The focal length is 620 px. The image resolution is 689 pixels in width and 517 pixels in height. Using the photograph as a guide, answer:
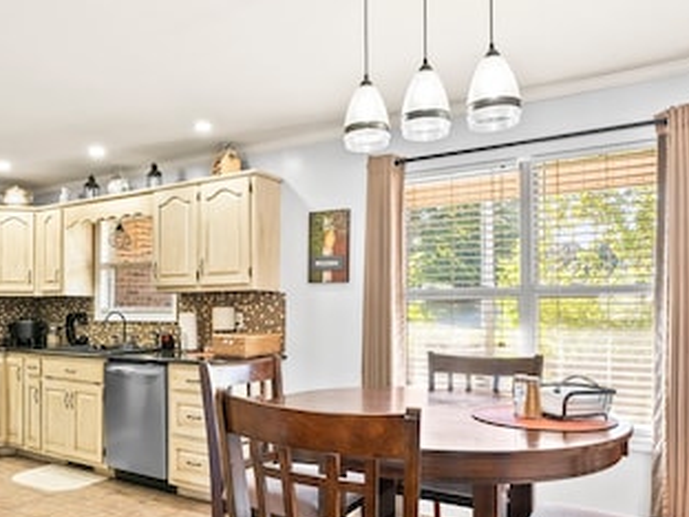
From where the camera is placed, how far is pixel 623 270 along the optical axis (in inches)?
134

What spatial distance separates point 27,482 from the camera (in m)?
4.10

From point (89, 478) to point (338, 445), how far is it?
381cm

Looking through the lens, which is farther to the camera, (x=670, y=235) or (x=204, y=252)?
(x=204, y=252)

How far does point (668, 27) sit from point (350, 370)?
2.43 m

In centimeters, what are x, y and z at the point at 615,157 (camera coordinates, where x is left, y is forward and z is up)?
(-139, 348, 51)

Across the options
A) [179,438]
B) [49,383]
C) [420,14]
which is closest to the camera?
[420,14]

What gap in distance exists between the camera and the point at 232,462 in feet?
4.59

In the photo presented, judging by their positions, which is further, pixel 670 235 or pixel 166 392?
pixel 166 392

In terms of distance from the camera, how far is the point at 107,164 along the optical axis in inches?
203

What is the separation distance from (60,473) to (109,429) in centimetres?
57

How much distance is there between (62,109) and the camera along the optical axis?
148 inches

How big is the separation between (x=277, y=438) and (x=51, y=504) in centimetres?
316

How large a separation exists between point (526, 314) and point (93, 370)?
308 cm

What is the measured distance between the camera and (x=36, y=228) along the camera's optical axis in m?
5.26

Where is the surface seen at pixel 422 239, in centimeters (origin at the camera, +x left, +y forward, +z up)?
(-46, 393, 10)

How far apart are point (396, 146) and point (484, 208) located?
2.19 feet

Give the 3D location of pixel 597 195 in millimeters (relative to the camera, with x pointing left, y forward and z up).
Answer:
(-1310, 3491, 314)

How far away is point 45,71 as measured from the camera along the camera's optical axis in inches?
125

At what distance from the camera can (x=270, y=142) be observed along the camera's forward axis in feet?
14.8

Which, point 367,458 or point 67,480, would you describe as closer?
point 367,458

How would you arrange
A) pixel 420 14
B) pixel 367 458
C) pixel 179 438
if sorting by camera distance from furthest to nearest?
1. pixel 179 438
2. pixel 420 14
3. pixel 367 458

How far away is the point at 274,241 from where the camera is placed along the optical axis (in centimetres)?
432
